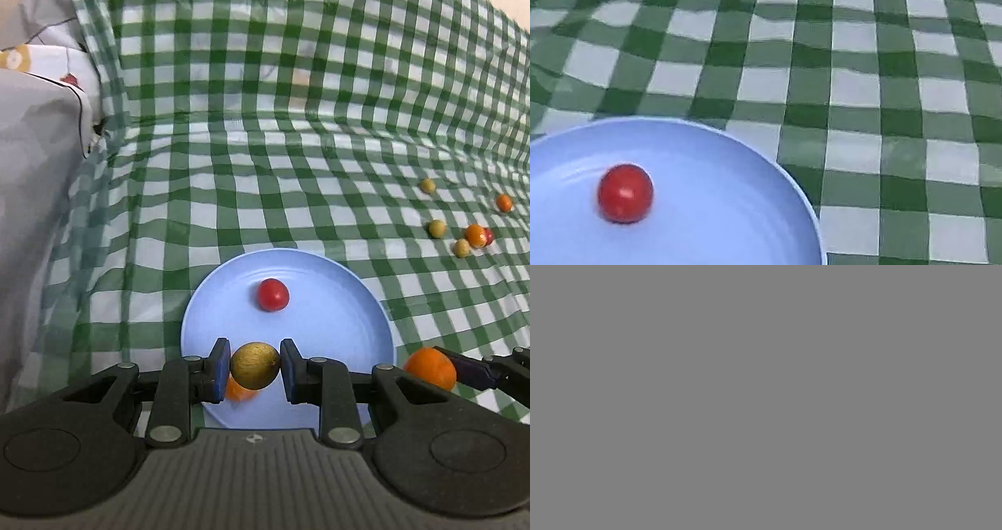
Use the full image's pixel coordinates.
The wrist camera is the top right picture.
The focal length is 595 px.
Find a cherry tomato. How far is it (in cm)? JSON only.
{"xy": [625, 193], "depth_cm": 30.3}
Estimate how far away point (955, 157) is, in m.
0.327
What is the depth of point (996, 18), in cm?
42.0
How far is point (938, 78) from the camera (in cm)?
37.2
